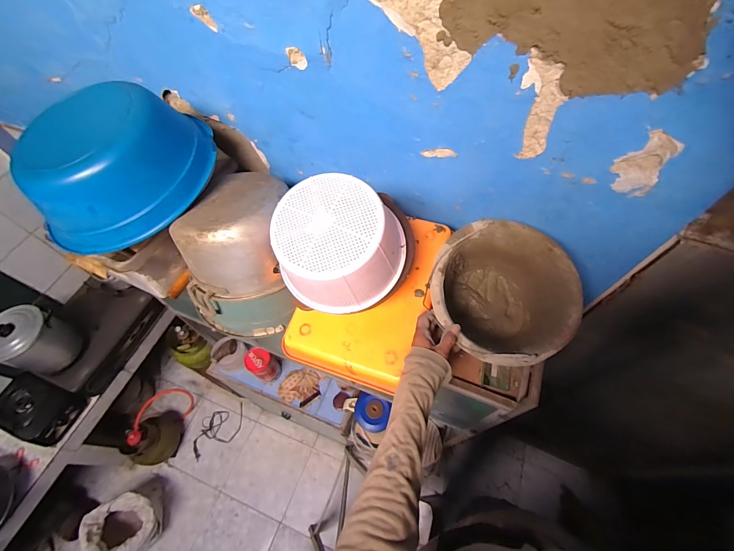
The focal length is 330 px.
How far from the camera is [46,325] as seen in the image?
1496 millimetres

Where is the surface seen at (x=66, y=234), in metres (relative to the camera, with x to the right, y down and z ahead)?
(-0.511, -0.070, 0.567)

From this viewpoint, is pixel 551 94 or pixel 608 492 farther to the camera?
pixel 608 492

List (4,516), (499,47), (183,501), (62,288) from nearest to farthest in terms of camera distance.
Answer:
1. (499,47)
2. (4,516)
3. (62,288)
4. (183,501)

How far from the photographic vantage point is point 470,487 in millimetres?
1906

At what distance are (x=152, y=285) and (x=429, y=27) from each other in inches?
26.87

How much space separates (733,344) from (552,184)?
0.606 m

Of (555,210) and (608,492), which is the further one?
(608,492)

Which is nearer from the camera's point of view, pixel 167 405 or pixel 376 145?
pixel 376 145

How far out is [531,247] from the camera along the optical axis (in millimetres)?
620

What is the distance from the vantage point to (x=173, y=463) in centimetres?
212.6

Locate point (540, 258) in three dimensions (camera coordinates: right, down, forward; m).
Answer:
(0.325, -0.032, 0.623)

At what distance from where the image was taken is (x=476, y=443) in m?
1.995

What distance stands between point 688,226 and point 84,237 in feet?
3.346

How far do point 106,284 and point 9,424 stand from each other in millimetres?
755

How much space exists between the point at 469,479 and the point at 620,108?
205.5 cm

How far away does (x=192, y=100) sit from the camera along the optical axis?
742 millimetres

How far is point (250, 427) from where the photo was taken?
2204mm

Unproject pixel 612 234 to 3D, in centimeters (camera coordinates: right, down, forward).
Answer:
(44.6, -7.4, 60.5)

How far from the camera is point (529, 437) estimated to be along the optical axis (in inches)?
76.33

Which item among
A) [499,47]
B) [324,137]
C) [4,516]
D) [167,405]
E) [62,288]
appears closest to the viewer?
[499,47]

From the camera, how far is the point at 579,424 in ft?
5.450

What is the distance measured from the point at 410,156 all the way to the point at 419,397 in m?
0.435
